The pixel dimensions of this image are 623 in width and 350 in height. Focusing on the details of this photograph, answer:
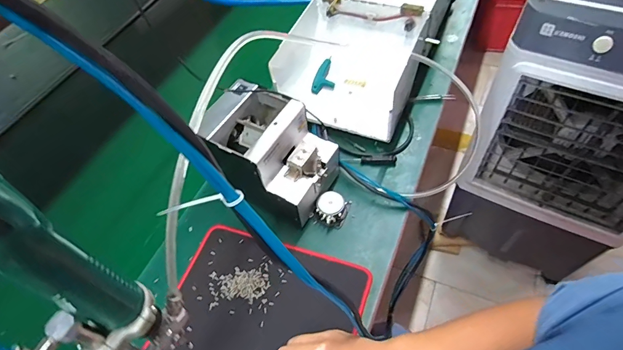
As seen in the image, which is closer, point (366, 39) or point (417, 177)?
point (417, 177)

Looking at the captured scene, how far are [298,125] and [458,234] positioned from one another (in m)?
0.899

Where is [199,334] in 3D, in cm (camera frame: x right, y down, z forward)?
(-15.2, 21.7, 49.3)

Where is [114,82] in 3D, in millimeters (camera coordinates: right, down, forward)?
(-88, -41, 164)

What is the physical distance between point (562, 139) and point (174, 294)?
783mm

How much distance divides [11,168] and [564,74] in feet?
3.554

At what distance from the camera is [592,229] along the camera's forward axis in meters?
0.853

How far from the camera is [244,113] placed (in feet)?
1.851

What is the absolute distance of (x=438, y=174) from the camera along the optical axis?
147.4cm

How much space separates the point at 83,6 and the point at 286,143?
1.993 metres

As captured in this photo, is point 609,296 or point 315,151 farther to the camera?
point 315,151

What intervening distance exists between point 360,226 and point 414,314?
71.5 centimetres

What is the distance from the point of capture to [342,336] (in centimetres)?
41.3

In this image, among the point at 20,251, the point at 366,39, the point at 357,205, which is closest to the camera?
the point at 20,251

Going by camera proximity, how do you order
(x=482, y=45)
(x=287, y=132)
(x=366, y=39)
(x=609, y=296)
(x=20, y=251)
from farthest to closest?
(x=482, y=45) → (x=366, y=39) → (x=287, y=132) → (x=609, y=296) → (x=20, y=251)

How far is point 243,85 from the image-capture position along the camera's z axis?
1.839ft

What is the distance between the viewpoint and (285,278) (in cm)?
53.0

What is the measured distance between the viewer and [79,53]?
0.492 feet

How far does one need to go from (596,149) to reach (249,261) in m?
0.700

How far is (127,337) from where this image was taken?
26.1 centimetres

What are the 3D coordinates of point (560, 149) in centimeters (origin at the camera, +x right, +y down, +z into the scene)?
(52.6, -5.3, 77.4)

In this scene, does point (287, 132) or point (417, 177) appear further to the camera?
point (417, 177)

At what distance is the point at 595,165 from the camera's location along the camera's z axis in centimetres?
75.3
